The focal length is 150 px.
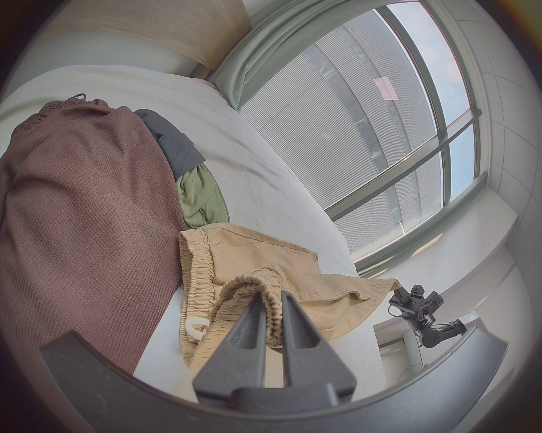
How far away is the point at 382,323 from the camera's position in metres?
1.28

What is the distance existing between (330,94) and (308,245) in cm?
113.1

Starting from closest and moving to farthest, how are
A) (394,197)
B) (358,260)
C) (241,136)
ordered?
(241,136), (394,197), (358,260)

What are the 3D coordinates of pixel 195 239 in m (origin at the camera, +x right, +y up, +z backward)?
(-0.090, -0.027, -0.161)

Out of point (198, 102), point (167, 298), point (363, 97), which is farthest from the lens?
point (363, 97)

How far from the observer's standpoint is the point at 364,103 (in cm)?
85.6

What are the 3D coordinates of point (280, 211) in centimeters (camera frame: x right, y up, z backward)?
(3.2, 1.9, -49.4)

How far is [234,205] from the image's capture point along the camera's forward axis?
0.31 meters

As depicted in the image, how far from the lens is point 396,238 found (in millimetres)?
1610

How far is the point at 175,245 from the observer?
5.93 inches

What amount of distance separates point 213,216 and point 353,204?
1.45 m

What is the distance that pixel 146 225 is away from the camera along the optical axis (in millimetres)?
115

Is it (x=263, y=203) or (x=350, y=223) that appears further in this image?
(x=350, y=223)

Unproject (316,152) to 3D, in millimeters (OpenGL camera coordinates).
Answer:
(384, 553, -1151)

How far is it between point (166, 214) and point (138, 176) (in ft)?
0.18

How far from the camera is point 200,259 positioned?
0.15 m

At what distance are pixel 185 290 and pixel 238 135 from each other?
615 mm

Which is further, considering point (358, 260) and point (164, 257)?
point (358, 260)

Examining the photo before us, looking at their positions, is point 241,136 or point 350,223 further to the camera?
point 350,223

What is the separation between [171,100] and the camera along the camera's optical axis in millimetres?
293

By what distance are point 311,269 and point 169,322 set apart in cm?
41.4

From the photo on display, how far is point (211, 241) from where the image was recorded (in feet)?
0.59

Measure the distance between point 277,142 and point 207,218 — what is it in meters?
1.09
